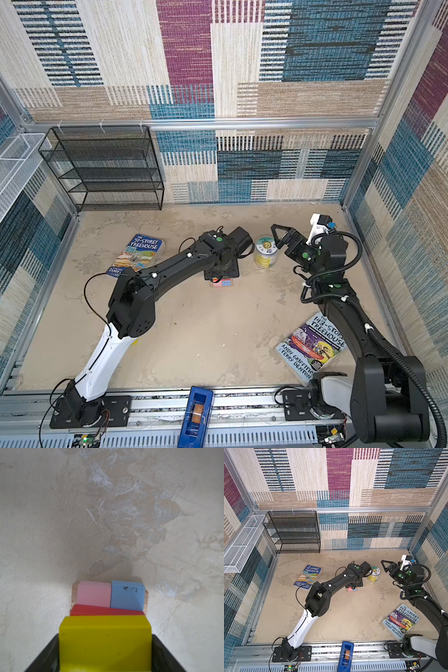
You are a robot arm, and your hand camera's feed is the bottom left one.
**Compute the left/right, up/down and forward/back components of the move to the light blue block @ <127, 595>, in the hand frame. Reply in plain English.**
It's 2.0cm right, 0.4cm up and 2.7cm forward.

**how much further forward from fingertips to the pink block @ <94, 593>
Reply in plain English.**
Roughly 2.8cm.

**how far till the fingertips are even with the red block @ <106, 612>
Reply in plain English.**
1.5cm along the approach axis.

